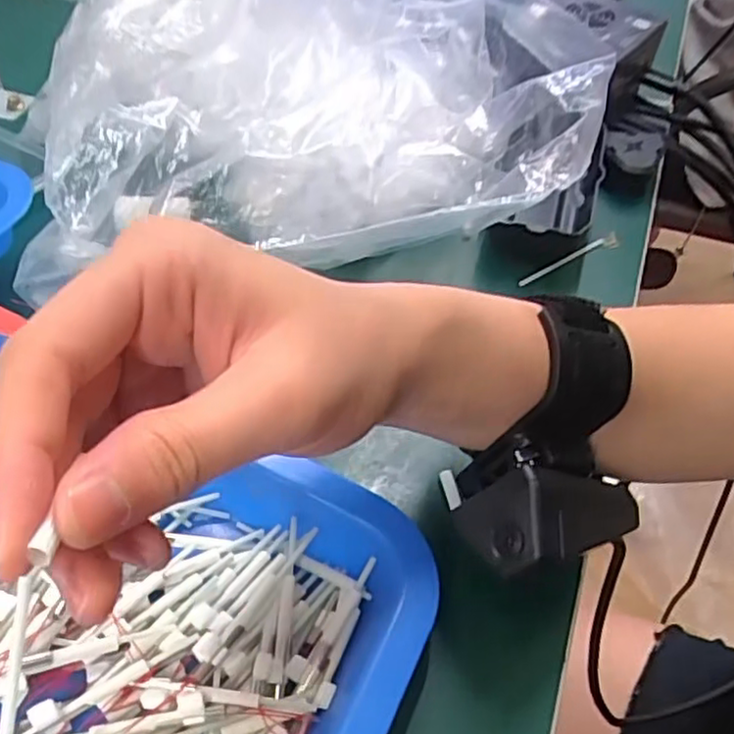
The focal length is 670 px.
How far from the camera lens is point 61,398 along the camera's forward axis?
125 mm

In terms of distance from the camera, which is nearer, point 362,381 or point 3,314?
point 362,381

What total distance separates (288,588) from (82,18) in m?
0.36

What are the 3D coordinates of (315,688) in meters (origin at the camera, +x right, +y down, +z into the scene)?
(-0.018, 0.110, 0.215)

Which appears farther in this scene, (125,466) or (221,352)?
(221,352)

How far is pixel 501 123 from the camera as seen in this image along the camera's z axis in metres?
0.37

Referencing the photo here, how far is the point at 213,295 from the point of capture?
151 mm

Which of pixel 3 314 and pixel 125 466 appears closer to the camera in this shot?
pixel 125 466

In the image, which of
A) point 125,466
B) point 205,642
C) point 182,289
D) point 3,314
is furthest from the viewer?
point 3,314

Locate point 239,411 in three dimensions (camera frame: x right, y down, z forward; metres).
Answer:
(-0.028, 0.010, 0.142)

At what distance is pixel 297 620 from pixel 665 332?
17.3 cm

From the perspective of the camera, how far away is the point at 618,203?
0.42 m

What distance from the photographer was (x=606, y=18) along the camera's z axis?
47.1 cm

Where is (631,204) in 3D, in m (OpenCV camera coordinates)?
(0.145, -0.087, 0.425)

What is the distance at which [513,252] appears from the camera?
375mm

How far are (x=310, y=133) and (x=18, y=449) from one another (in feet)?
0.79

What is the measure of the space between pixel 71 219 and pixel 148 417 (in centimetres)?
18.4

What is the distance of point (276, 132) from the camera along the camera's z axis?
1.046ft

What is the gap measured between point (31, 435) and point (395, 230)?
216mm

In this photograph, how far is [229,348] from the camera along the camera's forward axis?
0.15 metres

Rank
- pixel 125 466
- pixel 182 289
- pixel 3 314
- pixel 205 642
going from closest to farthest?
pixel 125 466, pixel 182 289, pixel 205 642, pixel 3 314

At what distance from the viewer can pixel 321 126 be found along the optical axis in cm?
32.8

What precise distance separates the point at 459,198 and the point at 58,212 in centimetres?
19.2
